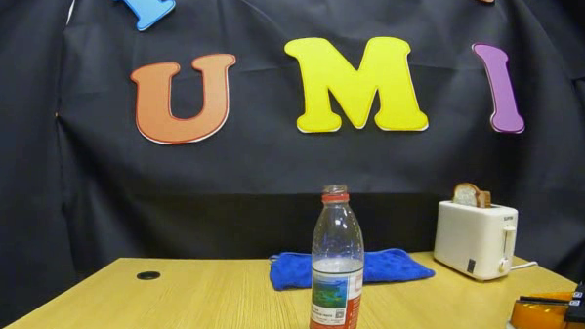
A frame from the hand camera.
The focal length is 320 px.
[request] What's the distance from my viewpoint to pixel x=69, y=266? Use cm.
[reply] 66.1 centimeters
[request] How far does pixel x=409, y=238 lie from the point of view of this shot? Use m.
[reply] 0.731 meters
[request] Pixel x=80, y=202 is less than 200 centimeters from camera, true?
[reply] Yes
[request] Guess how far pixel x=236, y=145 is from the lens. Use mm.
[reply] 735 millimeters
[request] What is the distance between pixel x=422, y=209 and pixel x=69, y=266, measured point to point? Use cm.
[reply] 96.5 centimeters
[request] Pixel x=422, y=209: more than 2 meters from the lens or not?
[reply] No
